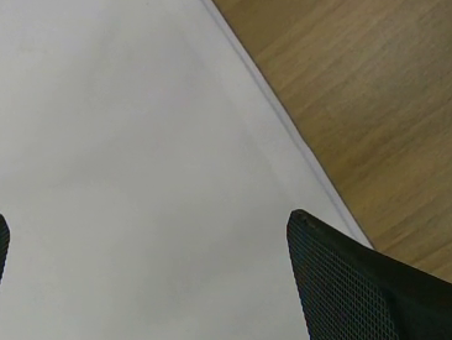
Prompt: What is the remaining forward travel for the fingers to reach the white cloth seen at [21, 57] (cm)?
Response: 17.4cm

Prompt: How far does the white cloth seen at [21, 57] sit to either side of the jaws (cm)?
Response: 8.5cm left

